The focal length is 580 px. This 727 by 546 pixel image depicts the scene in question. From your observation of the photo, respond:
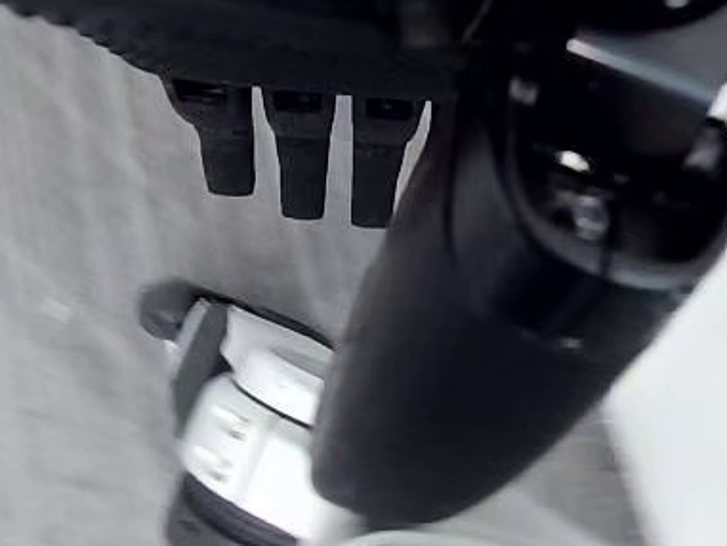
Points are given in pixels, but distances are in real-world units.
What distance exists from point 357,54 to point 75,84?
2.152 feet

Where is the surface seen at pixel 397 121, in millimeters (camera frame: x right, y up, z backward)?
(7, 30, -110)

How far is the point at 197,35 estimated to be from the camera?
0.212 feet

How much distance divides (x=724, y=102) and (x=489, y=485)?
300 millimetres

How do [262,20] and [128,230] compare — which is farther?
[128,230]

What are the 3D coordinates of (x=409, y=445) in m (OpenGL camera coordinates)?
(0.007, -0.025, -0.088)

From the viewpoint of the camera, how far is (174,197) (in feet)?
2.022

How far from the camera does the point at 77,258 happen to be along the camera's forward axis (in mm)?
603

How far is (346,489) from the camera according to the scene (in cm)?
10.7

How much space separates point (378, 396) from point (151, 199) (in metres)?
0.584

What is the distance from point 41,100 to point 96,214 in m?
0.137

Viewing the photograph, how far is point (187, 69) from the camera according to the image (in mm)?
79

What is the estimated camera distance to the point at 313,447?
0.117 metres

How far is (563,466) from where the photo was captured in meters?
0.607

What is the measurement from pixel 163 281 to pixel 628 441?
512 mm

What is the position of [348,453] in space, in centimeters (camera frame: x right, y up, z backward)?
(-0.2, -3.0, -10.0)

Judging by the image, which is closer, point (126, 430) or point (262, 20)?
point (262, 20)

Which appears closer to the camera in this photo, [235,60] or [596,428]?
[235,60]

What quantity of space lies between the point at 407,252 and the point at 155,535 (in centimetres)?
61.0

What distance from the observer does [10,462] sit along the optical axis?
583mm

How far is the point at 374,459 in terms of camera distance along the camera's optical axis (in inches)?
3.76
